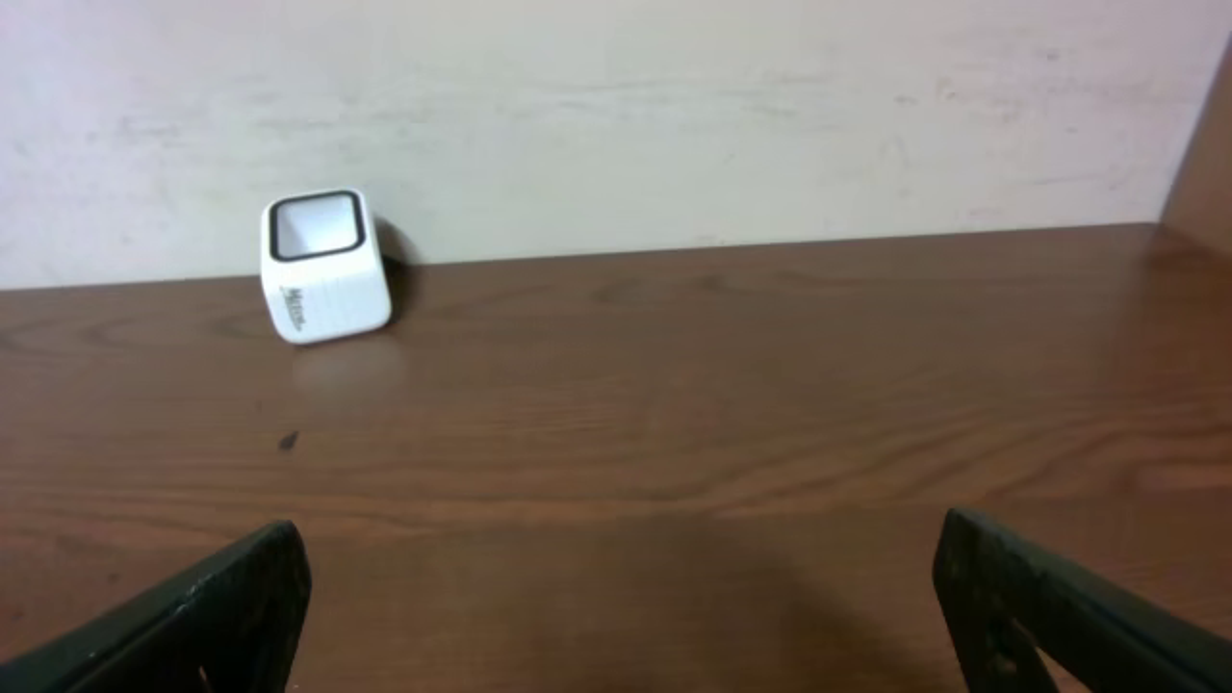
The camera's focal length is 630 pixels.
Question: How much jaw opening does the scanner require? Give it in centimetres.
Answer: approx. 8.6 cm

